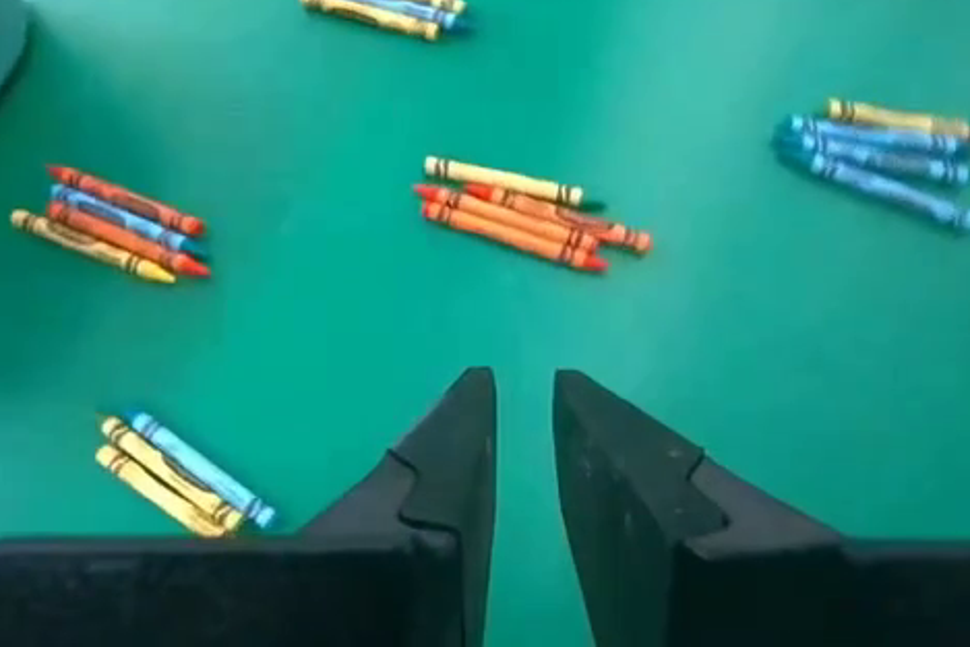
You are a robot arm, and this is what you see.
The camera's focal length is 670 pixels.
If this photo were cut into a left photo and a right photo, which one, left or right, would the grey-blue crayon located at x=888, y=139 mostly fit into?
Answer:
Right
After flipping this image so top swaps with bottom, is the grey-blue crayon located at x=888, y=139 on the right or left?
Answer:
Right
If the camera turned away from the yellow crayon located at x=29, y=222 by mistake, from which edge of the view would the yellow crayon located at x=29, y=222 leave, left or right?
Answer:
Left
